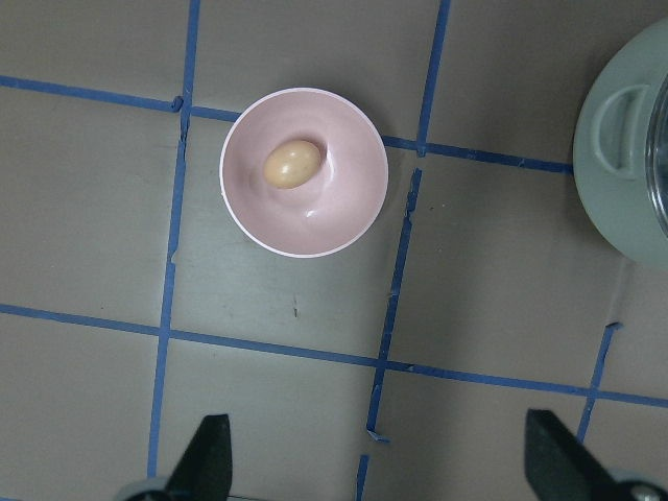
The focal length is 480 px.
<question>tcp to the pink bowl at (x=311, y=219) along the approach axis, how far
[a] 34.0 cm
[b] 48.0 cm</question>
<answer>[a]</answer>
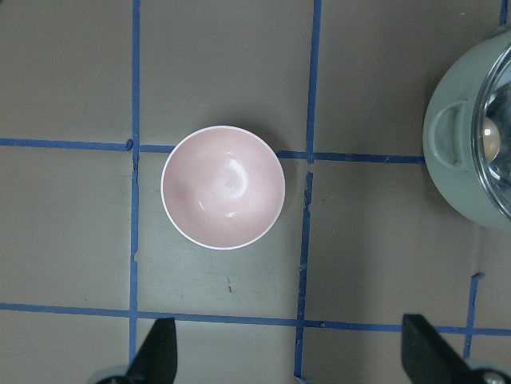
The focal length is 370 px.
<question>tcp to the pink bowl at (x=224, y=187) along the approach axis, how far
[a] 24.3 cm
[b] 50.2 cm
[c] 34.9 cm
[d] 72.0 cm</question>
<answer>[c]</answer>
